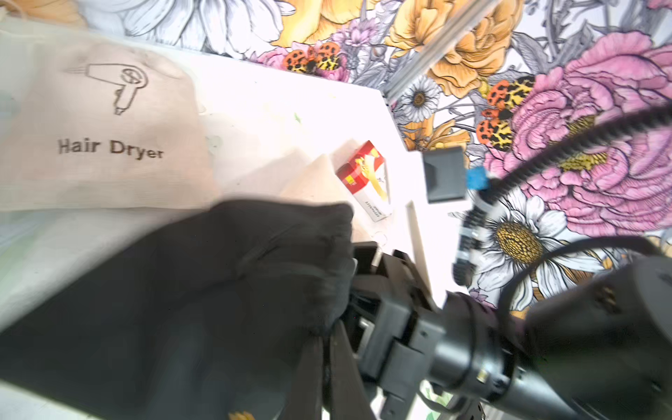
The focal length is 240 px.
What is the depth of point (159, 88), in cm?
28.0
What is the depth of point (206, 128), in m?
0.38
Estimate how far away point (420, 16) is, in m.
0.56
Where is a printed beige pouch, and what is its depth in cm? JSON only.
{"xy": [103, 143], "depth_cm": 23.1}
